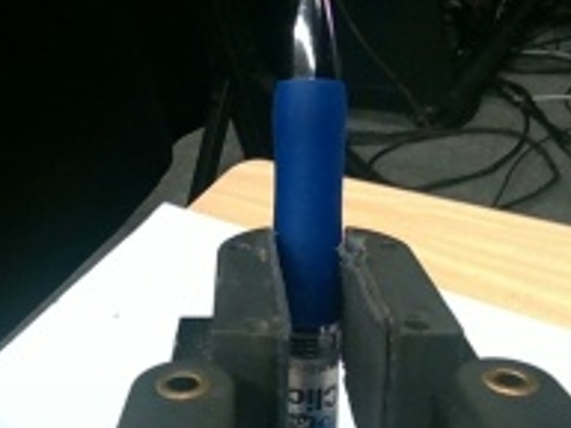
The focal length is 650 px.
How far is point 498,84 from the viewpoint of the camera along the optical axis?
1714mm

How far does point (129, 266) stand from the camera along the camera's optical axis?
477mm

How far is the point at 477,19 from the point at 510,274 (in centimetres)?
141.3

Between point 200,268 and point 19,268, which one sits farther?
point 19,268

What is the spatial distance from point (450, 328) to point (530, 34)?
2012 millimetres

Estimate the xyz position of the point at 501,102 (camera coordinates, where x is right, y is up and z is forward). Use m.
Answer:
(0.540, 0.280, 1.672)

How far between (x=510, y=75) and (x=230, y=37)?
84.2cm

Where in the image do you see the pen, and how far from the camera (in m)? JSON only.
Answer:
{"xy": [307, 159], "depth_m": 0.092}

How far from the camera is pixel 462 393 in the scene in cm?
6.7

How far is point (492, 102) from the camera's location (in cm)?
168.2

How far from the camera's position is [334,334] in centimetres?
9.9

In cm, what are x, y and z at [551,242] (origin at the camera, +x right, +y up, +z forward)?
(16.7, -1.8, 41.7)

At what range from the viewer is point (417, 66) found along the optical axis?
60.57 inches

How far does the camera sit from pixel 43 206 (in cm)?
86.4

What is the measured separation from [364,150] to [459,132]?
233 mm

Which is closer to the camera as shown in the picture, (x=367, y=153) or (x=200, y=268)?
(x=200, y=268)

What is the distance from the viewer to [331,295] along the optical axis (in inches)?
3.83

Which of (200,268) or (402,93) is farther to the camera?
(402,93)
